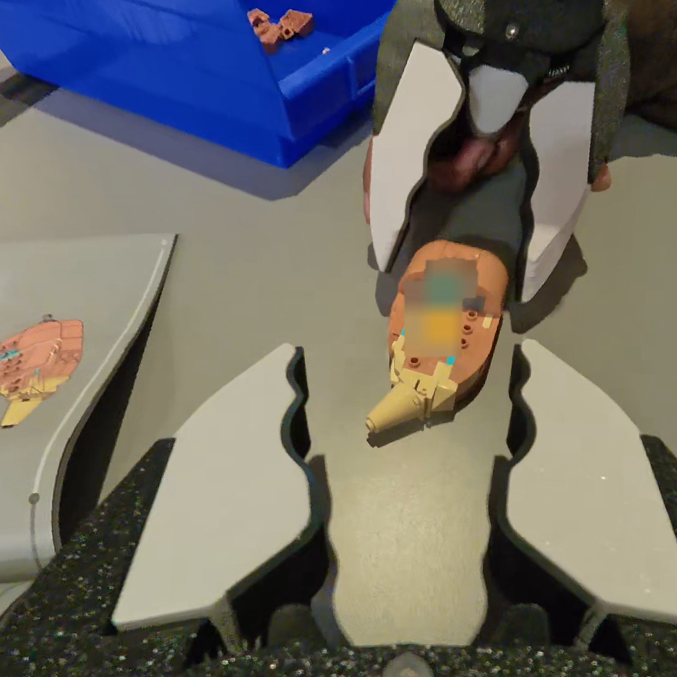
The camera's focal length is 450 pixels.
Point 388,241 has a depth from the camera of 8 inches.
From the lens, point 131,227 is about 11 inches away.
Looking through the camera, point 610,77 is about 7 inches away.
Checking point 482,28 against point 58,562, the one with less depth is point 58,562.
In this photo, of point 541,359 and point 212,487, the more distant one is point 541,359.
